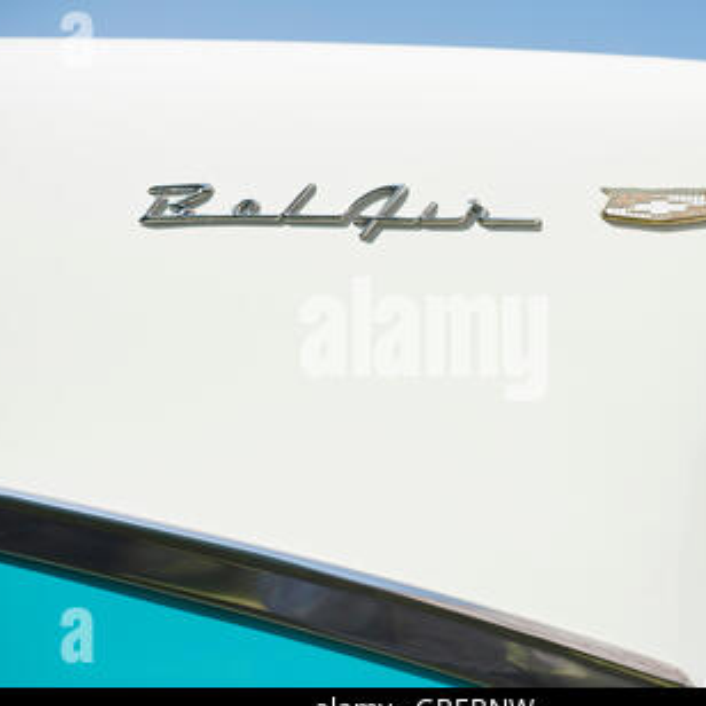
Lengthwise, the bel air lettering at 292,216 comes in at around 26cm.
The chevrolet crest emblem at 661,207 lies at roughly 95cm from the camera.
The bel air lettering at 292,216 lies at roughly 94cm from the camera.
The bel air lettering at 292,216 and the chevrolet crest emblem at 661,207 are 25cm apart.
